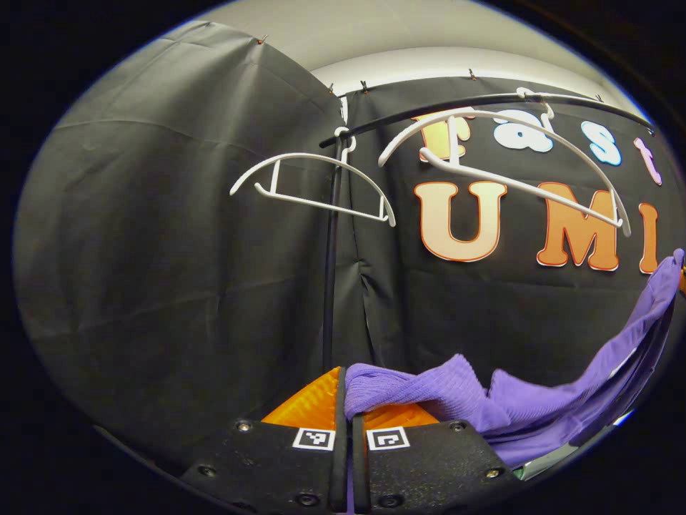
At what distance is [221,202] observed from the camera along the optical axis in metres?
0.464

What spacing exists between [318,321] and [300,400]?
71.2cm

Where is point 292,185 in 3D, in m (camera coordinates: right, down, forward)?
(-0.159, -0.255, 0.671)

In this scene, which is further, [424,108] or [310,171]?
[310,171]

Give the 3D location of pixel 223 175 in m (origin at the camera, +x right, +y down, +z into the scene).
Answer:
(-0.286, -0.221, 0.458)

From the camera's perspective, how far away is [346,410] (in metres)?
0.082

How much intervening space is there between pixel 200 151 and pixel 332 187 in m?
0.331

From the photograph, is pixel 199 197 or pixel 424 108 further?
pixel 199 197

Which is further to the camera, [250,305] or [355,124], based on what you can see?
[355,124]

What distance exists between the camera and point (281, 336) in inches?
24.41

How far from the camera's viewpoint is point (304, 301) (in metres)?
0.721

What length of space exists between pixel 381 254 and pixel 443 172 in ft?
1.487

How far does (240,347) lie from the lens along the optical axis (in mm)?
500

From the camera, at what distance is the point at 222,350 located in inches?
17.90

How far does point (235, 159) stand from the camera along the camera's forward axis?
480 mm

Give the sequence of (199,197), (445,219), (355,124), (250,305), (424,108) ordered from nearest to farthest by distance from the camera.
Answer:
1. (424,108)
2. (199,197)
3. (250,305)
4. (445,219)
5. (355,124)

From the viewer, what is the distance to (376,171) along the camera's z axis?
877 mm

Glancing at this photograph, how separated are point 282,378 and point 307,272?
398mm

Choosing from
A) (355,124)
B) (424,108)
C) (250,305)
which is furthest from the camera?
(355,124)

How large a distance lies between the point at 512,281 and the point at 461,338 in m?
0.309

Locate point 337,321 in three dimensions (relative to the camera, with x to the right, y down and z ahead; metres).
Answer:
(-0.022, 0.281, 0.851)

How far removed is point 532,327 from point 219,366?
0.968 metres

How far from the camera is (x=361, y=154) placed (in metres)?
0.912
